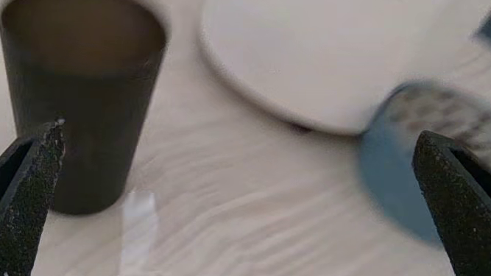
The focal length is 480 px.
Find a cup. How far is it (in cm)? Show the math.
Location: (82, 93)
Edges: (12, 108), (155, 86)
Apparent size = sqrt((155 - 12)^2 + (108 - 86)^2) = 145 px
Physical size ≈ 7.0 cm
Depth = focal length * physical size / apparent size = 480 * 7.0 / 145 = 23.2 cm
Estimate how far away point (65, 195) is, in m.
0.271
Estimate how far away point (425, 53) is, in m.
0.343
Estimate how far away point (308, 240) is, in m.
0.318
